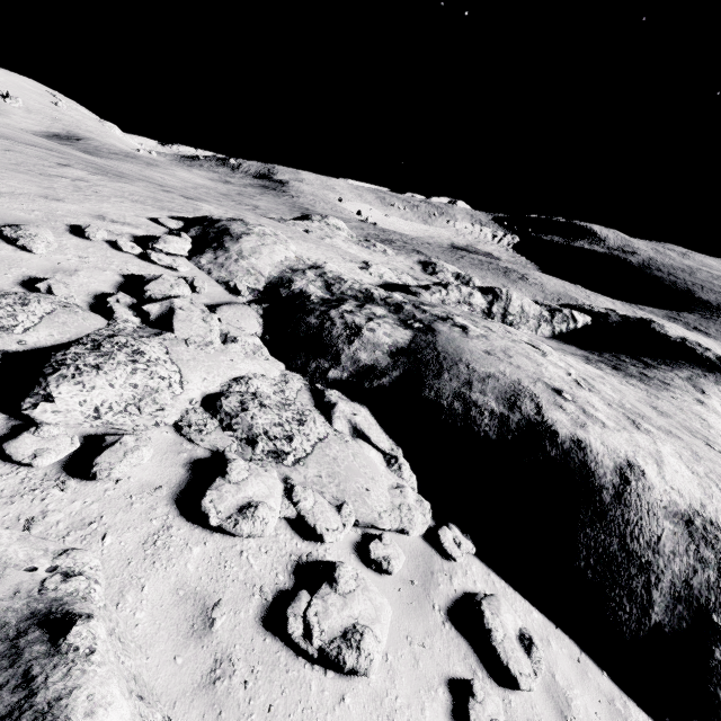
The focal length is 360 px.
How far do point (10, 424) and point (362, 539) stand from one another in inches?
162

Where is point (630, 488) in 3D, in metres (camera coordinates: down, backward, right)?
(2.07, -5.84, 4.37)

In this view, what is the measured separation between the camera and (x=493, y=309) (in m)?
19.6

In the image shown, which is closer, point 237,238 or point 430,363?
point 430,363

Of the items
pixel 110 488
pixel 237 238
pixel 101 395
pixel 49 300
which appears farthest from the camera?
pixel 237 238

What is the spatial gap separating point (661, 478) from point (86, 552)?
25.9ft

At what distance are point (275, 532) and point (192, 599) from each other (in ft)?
3.63

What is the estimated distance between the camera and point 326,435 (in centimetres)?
546

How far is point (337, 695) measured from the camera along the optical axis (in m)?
3.17

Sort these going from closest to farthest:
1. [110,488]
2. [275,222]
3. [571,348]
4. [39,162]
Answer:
[110,488], [39,162], [571,348], [275,222]

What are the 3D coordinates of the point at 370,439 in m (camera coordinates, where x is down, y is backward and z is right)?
(1.34, -6.07, 0.16)

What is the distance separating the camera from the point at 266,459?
186 inches

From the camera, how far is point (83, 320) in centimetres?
503

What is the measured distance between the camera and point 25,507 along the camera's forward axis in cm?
314

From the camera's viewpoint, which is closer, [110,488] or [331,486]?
[110,488]

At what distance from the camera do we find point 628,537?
561 cm

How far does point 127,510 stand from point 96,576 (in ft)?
3.18

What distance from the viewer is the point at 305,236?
2634 cm

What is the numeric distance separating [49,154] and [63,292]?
13175mm

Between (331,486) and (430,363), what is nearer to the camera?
(331,486)

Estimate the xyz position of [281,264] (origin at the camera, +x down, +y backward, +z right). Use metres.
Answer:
(-2.78, -10.40, -2.29)

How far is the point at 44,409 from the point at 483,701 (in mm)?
5433

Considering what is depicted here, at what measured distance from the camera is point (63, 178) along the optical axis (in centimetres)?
1084
